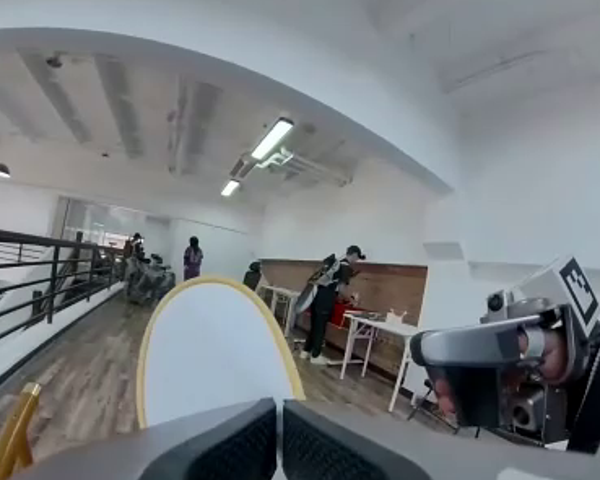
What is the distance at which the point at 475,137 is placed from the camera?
7.419 feet

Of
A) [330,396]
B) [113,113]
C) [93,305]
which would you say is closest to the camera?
[330,396]

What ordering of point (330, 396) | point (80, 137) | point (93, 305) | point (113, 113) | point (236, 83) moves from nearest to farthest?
point (236, 83)
point (330, 396)
point (93, 305)
point (113, 113)
point (80, 137)

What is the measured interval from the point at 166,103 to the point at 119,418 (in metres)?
4.403

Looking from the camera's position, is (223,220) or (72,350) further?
(223,220)

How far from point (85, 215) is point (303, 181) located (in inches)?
216.35

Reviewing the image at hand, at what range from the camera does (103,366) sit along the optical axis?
148.8cm

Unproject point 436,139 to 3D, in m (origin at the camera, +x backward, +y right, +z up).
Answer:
(-2.134, 1.265, 0.962)

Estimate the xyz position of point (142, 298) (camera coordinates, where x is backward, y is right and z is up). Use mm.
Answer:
(-3883, -2907, -1009)

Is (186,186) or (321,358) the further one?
(186,186)

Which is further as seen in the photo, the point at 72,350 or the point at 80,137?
the point at 80,137

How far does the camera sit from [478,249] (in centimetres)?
204.3

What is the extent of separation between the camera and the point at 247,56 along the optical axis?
130.1 cm

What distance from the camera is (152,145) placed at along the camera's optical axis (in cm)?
502.5

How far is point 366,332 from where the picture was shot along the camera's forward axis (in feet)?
8.993

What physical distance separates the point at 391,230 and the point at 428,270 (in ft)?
2.718

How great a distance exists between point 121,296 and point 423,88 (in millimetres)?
5878

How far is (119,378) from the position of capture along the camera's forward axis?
1.416m

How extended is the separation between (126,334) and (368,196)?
3791mm

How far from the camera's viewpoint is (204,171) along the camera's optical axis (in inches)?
235.99

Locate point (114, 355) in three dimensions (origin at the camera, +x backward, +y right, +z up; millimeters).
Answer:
(-1752, -1742, -1037)

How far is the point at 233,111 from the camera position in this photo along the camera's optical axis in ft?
12.078

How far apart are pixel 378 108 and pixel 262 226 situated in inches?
192.87
